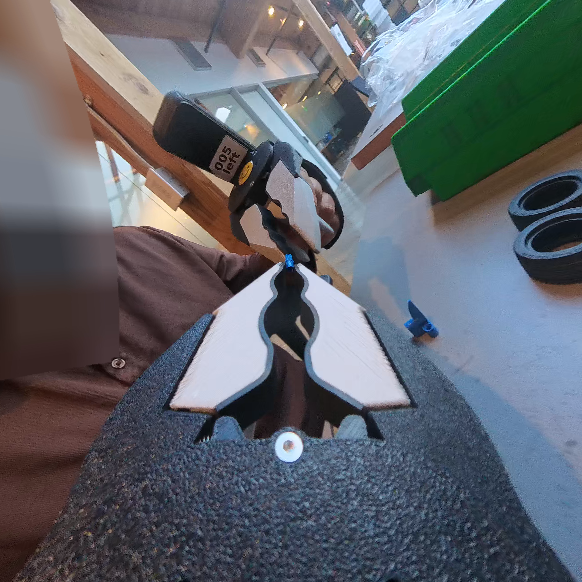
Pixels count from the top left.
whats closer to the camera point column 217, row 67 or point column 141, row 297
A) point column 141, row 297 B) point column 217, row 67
A) point column 141, row 297
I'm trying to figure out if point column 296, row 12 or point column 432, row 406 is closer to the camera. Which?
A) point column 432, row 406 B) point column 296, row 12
A) point column 432, row 406
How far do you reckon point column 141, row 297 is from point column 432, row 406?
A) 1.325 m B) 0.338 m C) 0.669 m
B) 0.338 m
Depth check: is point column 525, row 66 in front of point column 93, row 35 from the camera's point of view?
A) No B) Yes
B) Yes
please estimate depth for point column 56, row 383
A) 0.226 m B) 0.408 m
A) 0.226 m
